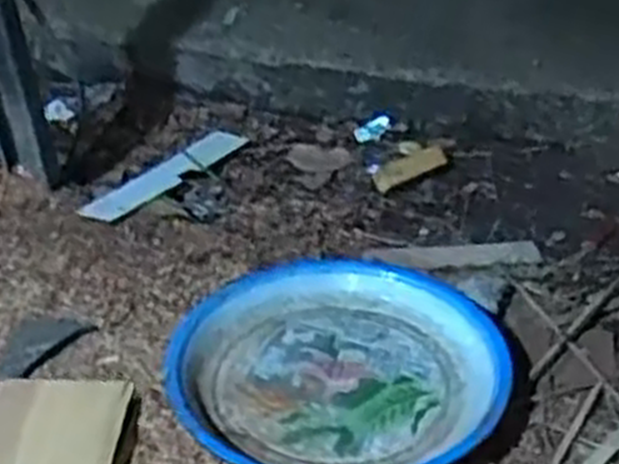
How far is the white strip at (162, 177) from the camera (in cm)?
151.2
